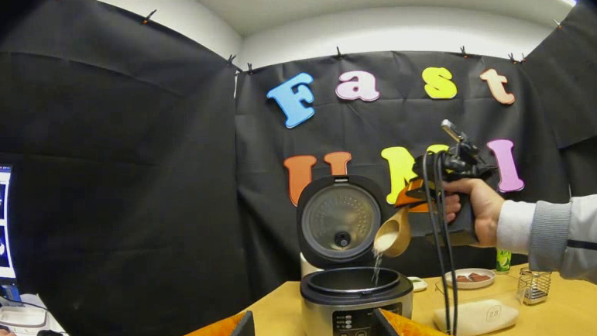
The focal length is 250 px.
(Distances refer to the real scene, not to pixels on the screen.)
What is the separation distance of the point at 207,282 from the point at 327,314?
0.767 meters

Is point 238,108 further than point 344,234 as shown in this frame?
Yes

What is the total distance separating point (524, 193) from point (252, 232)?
136.3cm

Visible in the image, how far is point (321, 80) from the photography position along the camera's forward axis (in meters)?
1.304

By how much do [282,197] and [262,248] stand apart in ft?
0.947

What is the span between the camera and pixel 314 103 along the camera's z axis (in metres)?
1.269

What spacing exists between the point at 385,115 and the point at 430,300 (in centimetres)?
96.0

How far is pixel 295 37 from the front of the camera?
2162 millimetres

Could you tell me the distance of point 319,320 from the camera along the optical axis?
336mm

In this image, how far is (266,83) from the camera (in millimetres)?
1389

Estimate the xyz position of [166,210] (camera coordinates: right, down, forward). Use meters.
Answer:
(-0.526, 0.167, 0.868)

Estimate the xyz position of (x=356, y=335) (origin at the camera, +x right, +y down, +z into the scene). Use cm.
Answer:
(9.3, 31.2, 31.1)

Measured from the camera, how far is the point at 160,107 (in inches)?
36.50

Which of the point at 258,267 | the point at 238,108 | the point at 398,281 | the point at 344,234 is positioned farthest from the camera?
the point at 238,108

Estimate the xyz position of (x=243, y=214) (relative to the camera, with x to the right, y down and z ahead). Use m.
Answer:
(-0.267, 0.248, 1.145)

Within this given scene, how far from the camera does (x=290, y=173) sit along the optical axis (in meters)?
1.168

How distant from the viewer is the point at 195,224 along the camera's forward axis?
94.8 centimetres

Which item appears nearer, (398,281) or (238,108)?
(398,281)

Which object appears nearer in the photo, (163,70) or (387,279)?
(387,279)

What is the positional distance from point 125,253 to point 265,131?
0.924m

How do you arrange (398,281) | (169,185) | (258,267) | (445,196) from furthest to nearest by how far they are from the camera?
(258,267) > (169,185) > (398,281) > (445,196)

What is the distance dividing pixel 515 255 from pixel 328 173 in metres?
1.042

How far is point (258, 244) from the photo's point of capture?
1.096 m
